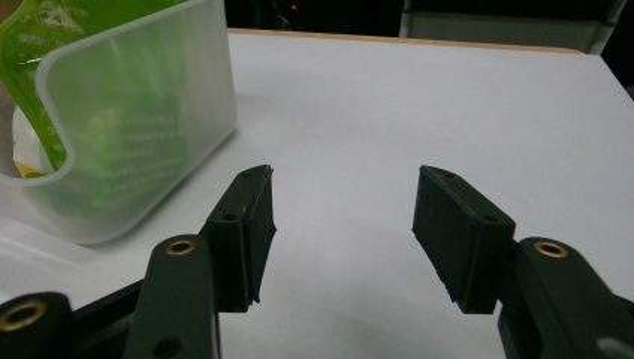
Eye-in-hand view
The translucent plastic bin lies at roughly 145 millimetres from the camera.
